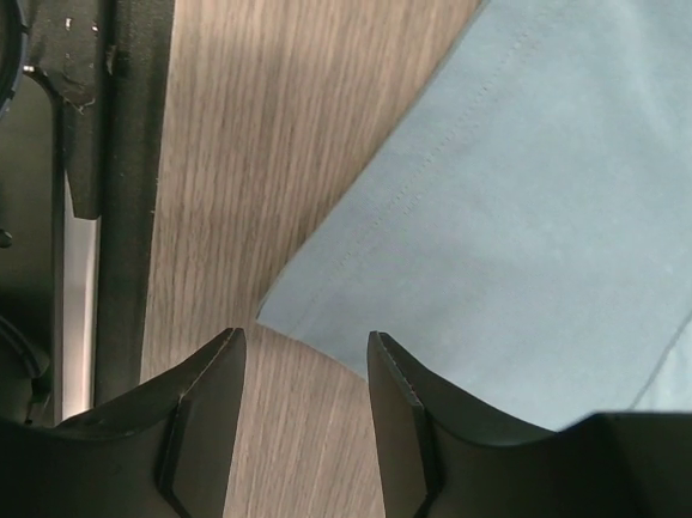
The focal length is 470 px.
Aligning the TCP with the cloth @ <513, 236> requires a shift to the right.
The scene depth at the cloth @ <513, 236> is 19cm.
